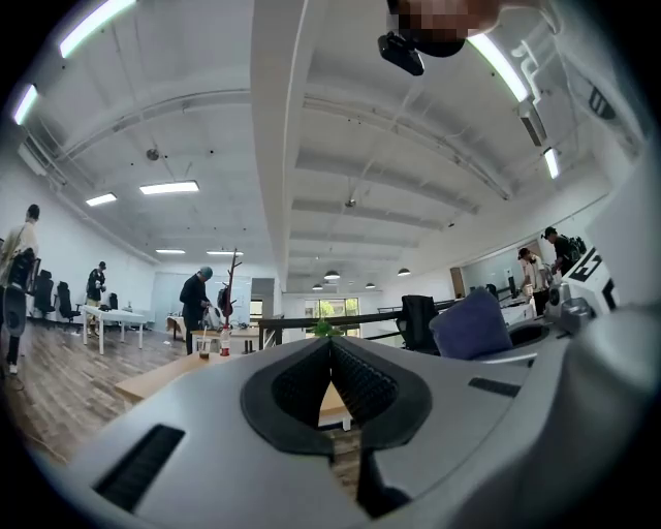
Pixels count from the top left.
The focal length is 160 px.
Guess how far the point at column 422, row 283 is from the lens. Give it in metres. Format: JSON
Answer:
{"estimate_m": 5.954}
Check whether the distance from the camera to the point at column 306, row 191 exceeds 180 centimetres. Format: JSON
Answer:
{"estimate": true}
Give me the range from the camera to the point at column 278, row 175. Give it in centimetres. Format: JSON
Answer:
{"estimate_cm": 117.6}
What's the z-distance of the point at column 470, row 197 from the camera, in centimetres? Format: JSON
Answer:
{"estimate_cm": 343.5}
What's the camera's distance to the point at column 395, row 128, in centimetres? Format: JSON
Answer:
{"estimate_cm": 174.3}
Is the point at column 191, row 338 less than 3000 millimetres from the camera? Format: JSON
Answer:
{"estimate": true}
